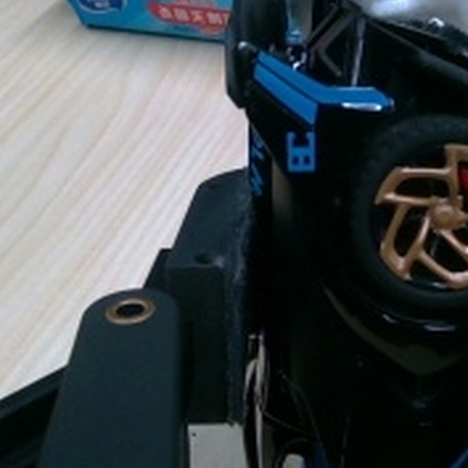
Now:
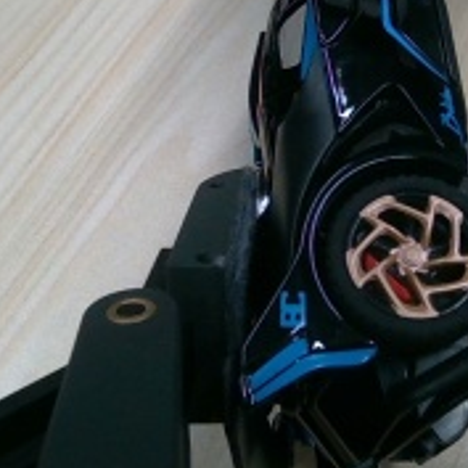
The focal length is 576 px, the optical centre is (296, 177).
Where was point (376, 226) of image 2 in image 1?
moved
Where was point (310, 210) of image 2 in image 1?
moved
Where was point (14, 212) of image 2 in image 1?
out of view
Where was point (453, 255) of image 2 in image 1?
moved
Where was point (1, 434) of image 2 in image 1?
on the gripper
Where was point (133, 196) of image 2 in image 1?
out of view
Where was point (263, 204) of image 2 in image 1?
on the gripper
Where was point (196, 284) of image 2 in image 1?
on the gripper
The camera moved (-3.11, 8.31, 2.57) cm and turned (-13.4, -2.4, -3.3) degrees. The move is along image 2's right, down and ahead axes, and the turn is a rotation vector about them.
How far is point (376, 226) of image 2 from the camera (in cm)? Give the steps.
Match in image 1: it moved, so can't triangulate
Depth by eye ≈ 7.5 cm
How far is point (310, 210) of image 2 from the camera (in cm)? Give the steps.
Match in image 1: it moved, so can't triangulate
Depth by eye ≈ 8.0 cm
